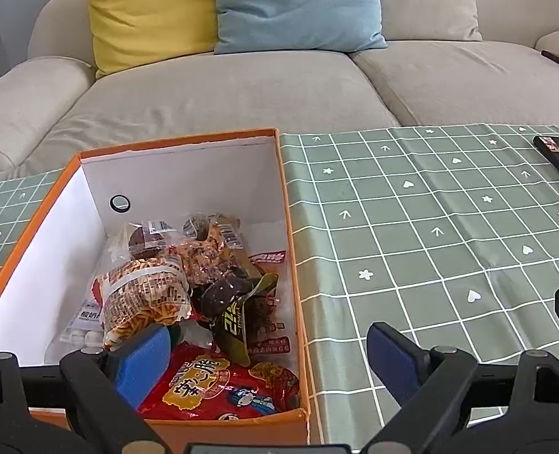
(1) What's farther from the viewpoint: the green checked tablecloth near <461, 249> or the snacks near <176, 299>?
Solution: the green checked tablecloth
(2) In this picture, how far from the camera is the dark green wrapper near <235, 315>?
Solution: about 0.321m
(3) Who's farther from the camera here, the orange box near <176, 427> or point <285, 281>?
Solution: point <285, 281>
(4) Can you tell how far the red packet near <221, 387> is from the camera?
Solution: about 0.295m
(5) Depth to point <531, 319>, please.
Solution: about 0.331m
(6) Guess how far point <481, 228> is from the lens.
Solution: about 0.436m
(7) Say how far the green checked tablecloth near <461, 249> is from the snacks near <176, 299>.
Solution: about 0.292m
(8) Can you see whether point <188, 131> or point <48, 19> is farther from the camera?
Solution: point <48, 19>
